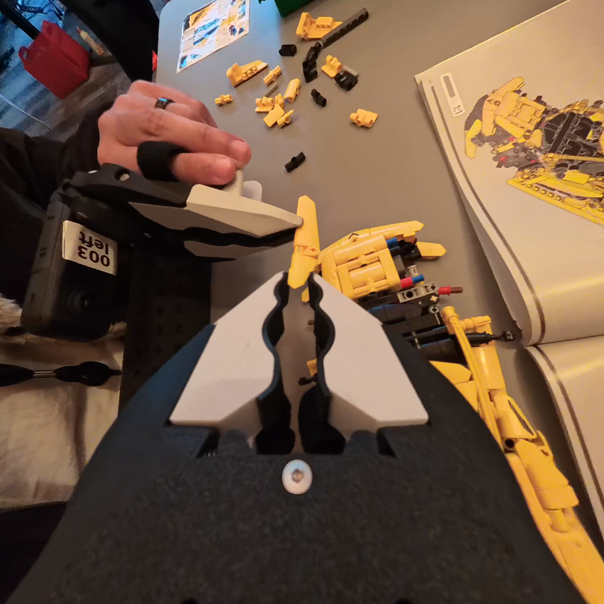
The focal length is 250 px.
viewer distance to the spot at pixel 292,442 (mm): 218
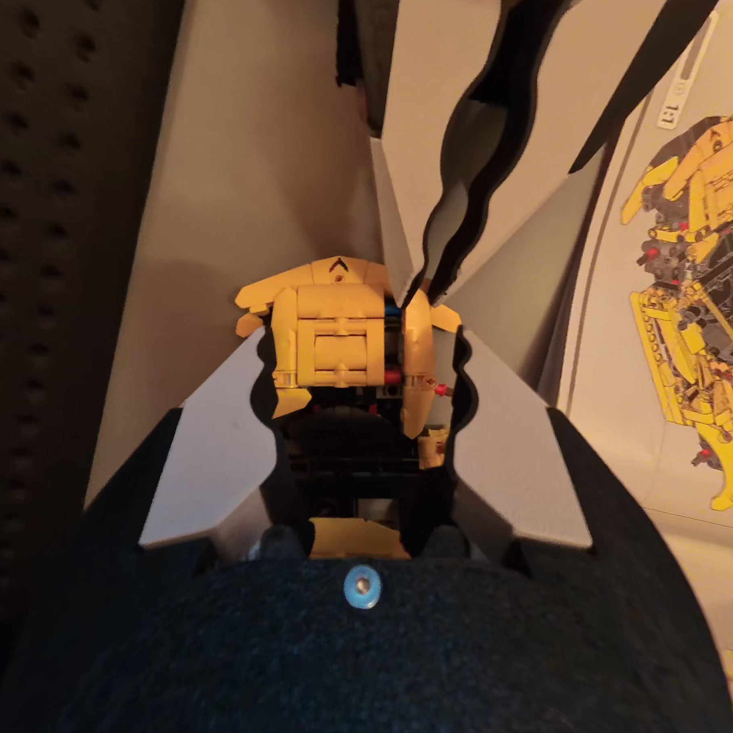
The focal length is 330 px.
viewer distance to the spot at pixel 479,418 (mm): 86
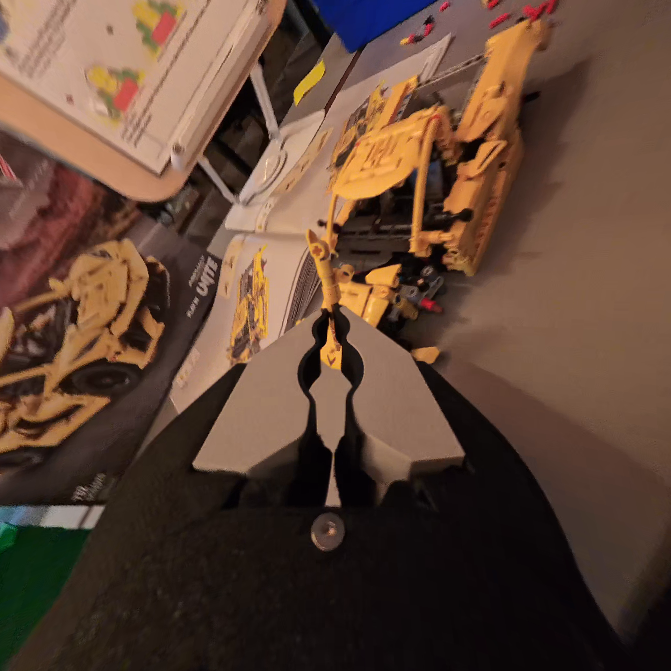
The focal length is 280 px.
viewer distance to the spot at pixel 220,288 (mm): 403
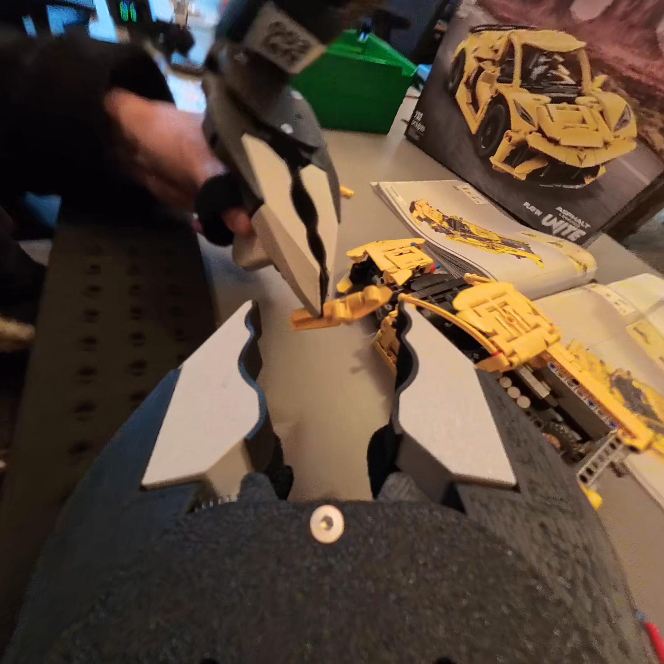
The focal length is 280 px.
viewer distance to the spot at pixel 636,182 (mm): 336
